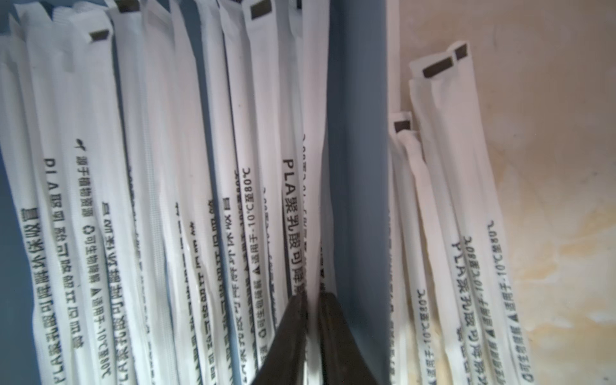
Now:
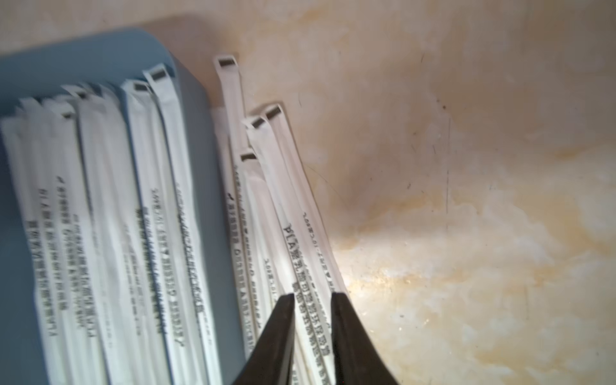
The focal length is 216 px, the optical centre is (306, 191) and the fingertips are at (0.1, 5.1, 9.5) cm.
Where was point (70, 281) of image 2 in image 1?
[92, 306]
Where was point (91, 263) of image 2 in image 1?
[129, 281]
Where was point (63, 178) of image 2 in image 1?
[86, 143]
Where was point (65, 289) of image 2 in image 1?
[82, 317]
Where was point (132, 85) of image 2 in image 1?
out of view
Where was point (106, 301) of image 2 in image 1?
[150, 340]
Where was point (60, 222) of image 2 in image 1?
[80, 214]
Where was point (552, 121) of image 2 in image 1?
out of view
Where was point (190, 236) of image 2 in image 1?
[305, 243]
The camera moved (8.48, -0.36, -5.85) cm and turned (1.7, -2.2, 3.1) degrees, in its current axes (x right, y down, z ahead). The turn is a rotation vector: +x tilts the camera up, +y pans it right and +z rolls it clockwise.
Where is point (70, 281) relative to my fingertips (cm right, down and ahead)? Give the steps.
In image 1: (92, 306)
Lens distortion: small
With the camera's turn undone = (92, 306) rotated by (-1.7, 2.2, -3.1) degrees = (111, 321)
Shift in x = 111 - 70 = 41 px
Pixels from centre = 111 - 306 = -195 px
Depth = (focal length * move right - pixels from centre * move ahead) / shift = (216 * 8.48 - (-195) * (-5.85)) / 41 = (1831.68 - 1140.75) / 41 = 690.93 / 41 = 16.9 cm
Right of the camera: about -18.6 cm
Down from the camera: about 6.6 cm
From the fingertips = (right, down, depth) - fingertips = (-18.6, 6.6, 16.9) - (0.1, 5.1, 9.5) = (-18.7, 1.5, 7.4) cm
Between the fingers? no
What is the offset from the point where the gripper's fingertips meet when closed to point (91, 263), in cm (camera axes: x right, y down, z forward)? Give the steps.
In image 1: (129, 281)
Lens distortion: small
With the camera's turn undone = (129, 281) rotated by (-1.7, 2.2, -3.1) degrees = (145, 295)
Shift in x = 145 - 91 = 54 px
Pixels from centre = 145 - 306 = -161 px
Depth = (focal length * move right - pixels from centre * move ahead) / shift = (216 * 8.48 - (-161) * (-5.85)) / 54 = (1831.68 - 941.85) / 54 = 889.83 / 54 = 16.5 cm
Right of the camera: about -16.5 cm
Down from the camera: about 5.2 cm
From the fingertips = (right, down, depth) - fingertips = (-16.5, 5.2, 16.5) - (0.1, 5.1, 9.5) = (-16.6, 0.1, 7.0) cm
Between the fingers? no
